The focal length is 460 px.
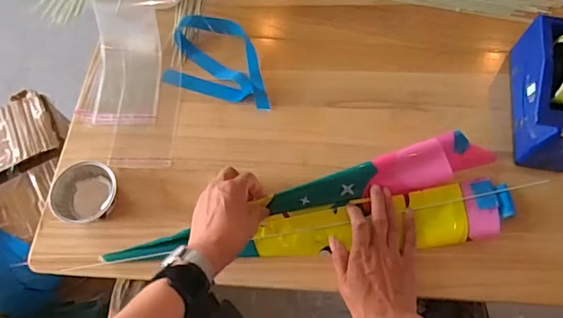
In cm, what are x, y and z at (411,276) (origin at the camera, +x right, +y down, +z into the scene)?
(16.1, 14.5, 57.3)

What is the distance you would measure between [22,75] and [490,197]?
132.7 centimetres

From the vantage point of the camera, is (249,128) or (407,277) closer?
(407,277)

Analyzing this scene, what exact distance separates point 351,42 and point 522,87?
269mm

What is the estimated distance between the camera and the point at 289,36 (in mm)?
750

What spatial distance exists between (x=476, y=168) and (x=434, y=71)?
16.2 centimetres

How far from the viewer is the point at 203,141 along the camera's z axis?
2.225ft

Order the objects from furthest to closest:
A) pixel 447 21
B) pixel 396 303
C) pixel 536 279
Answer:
pixel 447 21
pixel 536 279
pixel 396 303

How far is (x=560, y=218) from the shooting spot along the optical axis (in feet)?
2.039

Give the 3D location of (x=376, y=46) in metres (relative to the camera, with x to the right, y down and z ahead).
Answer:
(0.154, -0.183, 0.735)

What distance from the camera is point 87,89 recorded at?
72.6cm

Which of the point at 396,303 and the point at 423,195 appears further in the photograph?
the point at 423,195

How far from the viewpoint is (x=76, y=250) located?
0.617 m

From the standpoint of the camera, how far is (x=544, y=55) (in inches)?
24.26

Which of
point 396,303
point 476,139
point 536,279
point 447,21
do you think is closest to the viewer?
point 396,303

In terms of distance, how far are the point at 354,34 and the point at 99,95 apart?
0.414 m

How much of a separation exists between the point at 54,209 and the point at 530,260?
633 millimetres

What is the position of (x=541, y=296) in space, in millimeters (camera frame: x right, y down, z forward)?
(343, 181, 605)

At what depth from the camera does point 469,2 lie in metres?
0.772

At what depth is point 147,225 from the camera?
25.23 inches

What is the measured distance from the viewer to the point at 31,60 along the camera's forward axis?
1403 mm

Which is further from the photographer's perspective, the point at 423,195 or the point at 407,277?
the point at 423,195

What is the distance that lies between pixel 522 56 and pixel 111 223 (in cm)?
64.2
